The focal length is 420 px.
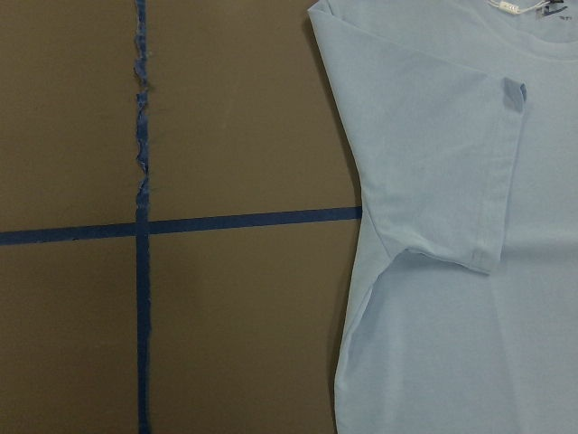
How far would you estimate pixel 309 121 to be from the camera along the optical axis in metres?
0.355

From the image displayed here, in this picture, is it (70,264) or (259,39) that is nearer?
(70,264)

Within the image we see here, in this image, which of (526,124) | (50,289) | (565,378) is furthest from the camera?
(526,124)

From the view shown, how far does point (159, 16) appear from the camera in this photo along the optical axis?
0.365 meters

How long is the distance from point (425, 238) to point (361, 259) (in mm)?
56

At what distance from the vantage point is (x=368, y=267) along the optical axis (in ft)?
1.054

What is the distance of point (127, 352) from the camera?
29.6 cm

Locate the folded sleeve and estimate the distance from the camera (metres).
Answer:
(452,163), 0.356 metres

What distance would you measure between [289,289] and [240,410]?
0.090m

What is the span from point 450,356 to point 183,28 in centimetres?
34.7

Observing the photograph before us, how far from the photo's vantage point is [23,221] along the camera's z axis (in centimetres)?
31.0

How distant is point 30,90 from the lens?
0.336 m

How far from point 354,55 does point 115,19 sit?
20.9cm

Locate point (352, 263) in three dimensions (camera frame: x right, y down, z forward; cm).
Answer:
(4.9, 3.4, 32.8)

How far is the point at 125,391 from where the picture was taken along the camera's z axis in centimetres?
29.0

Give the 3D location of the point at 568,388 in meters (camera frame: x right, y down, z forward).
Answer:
(0.215, 0.130, 0.321)

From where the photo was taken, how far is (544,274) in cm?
34.1

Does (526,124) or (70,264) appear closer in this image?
(70,264)
